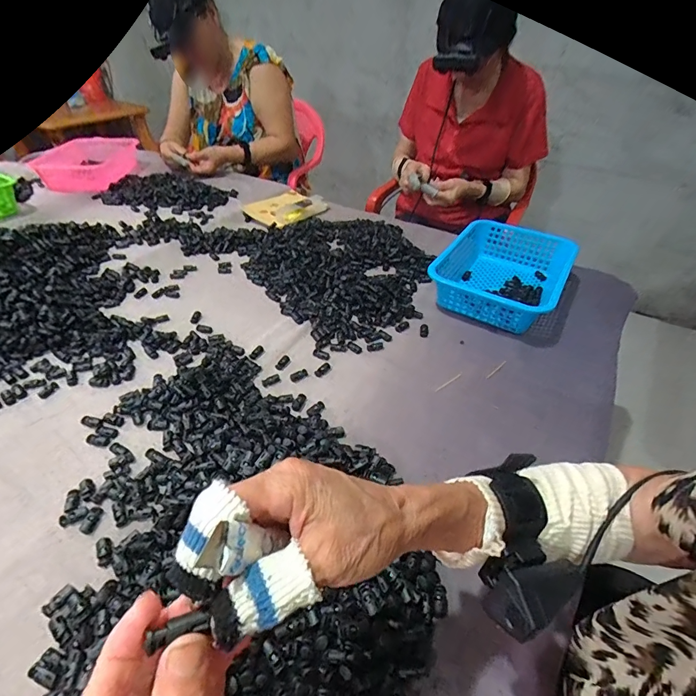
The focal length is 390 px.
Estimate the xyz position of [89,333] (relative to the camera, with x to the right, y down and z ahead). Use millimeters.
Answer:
(-437, -24, 662)

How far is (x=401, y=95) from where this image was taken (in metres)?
1.630

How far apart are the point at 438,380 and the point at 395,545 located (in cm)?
43.8

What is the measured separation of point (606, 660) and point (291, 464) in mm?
348

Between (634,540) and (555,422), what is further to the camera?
(555,422)

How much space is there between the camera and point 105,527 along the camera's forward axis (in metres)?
0.432

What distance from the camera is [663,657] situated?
0.279 metres

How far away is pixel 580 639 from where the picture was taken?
13.99 inches

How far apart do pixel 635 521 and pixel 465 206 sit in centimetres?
97.1

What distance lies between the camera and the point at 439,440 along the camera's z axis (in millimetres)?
532

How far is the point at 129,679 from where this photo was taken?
0.516 ft

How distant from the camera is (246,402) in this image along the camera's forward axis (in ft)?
1.839

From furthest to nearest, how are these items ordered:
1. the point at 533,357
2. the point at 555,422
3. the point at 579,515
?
the point at 533,357, the point at 555,422, the point at 579,515

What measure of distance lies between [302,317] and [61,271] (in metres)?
0.481

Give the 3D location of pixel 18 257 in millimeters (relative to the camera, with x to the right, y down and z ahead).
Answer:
(-616, -169, 734)

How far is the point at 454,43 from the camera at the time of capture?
84.6 cm

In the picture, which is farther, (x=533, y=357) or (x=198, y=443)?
(x=533, y=357)

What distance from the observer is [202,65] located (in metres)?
1.234

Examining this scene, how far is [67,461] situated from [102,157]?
1145 millimetres

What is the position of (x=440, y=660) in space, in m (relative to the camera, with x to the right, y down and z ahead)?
(0.083, 0.283, 0.354)

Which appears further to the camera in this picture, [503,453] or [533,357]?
[533,357]

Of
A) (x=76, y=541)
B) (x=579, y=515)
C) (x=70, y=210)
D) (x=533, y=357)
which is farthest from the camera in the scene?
(x=70, y=210)

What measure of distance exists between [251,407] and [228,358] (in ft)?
0.412
